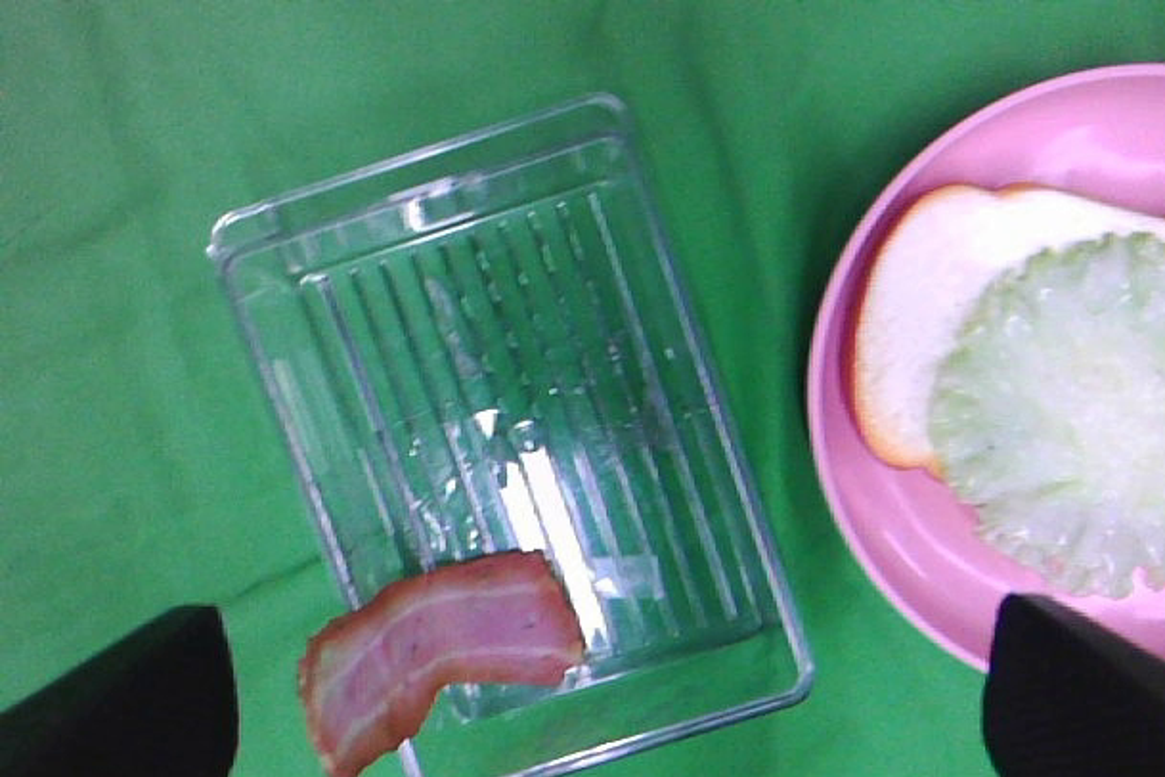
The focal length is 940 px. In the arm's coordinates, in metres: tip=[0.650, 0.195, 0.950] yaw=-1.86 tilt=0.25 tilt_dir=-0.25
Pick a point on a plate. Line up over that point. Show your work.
Plate: pixel (1129, 134)
Spot straight below the gripper: (602, 436)
Error right in the picture ≈ 0.170 m
Error up in the picture ≈ 0.105 m
Picture right, in the arm's axes = (cos(yaw), sin(yaw)) = (cos(-1.86), sin(-1.86)) = (-0.285, -0.958)
Picture up, in the arm's axes = (-sin(yaw), cos(yaw)) = (0.958, -0.285)
Move = error right · picture right + error up · picture up = 0.170 · (-0.285, -0.958) + 0.105 · (0.958, -0.285) = (0.052, -0.193) m
New position = tip + move = (0.650, 0.195) + (0.052, -0.193) = (0.702, 0.002) m
Length of the move = √(0.052² + (-0.193)²) = 0.200 m
Lined up already (within 0.02 m)? 0.200 ≥ 0.02, so no
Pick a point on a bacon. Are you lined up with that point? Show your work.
Bacon: pixel (483, 621)
Spot straight below the gripper: (602, 436)
Error right in the picture ≈ -0.040 m
Error up in the picture ≈ -0.067 m
Picture right, in the arm's axes = (cos(yaw), sin(yaw)) = (cos(-1.86), sin(-1.86)) = (-0.285, -0.958)
Picture up, in the arm's axes = (-sin(yaw), cos(yaw)) = (0.958, -0.285)
Move = error right · picture right + error up · picture up = -0.040 · (-0.285, -0.958) + (-0.067) · (0.958, -0.285) = (-0.053, 0.057) m
New position = tip + move = (0.650, 0.195) + (-0.053, 0.057) = (0.597, 0.252) m
Length of the move = √((-0.053)² + 0.057²) = 0.078 m
Lined up (within 0.02 m)? 0.078 ≥ 0.02, so no
